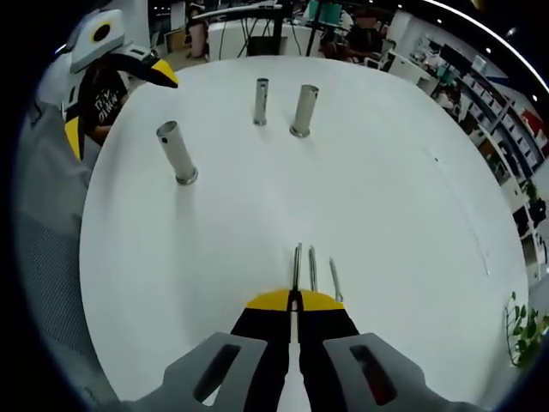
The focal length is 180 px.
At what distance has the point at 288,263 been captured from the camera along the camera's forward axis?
14.3 cm

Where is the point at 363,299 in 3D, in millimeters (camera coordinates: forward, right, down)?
(134, 68, 77)

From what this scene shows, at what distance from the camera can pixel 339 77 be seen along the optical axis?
0.354m

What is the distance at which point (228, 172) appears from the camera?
0.177 metres

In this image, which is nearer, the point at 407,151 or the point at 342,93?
the point at 407,151

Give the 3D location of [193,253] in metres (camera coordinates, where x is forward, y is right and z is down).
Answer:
(0.136, -0.076, 0.036)

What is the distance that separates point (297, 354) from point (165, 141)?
19.5 cm

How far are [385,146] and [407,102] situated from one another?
1.078 feet

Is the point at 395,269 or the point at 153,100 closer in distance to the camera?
the point at 395,269

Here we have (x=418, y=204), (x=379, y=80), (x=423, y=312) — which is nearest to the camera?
(x=423, y=312)

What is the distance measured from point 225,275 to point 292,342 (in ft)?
0.245

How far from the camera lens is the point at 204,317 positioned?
4.47 inches

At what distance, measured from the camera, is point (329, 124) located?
23.8cm

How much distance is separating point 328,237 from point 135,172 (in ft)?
0.759

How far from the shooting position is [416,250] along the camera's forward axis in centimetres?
16.1

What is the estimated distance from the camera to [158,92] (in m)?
0.260

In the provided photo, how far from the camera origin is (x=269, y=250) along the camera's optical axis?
0.146 m

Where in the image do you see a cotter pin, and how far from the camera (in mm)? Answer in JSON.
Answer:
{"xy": [298, 265], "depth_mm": 141}
